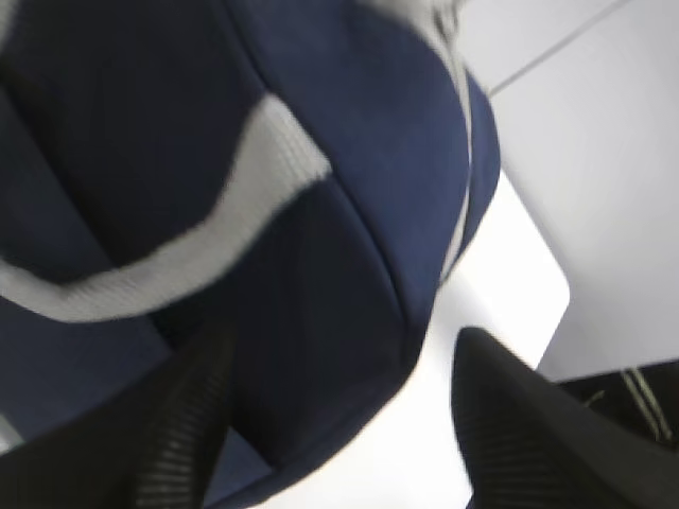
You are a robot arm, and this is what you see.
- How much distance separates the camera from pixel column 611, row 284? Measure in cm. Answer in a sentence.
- The estimated depth of pixel column 611, row 284 from the camera is 68.2 cm.
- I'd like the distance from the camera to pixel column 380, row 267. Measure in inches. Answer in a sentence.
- Along the camera's viewing axis, pixel column 380, row 267 is 4.9 in out.
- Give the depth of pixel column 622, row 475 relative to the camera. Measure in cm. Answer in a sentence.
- The camera sees pixel column 622, row 475 at a depth of 6.4 cm.
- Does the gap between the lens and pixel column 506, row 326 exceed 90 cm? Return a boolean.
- false
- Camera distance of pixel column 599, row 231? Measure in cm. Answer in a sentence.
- The depth of pixel column 599, row 231 is 66.0 cm.
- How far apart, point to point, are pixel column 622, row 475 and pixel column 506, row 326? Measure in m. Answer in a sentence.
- From pixel column 622, row 475 to pixel column 506, row 326 it is 0.446 m.
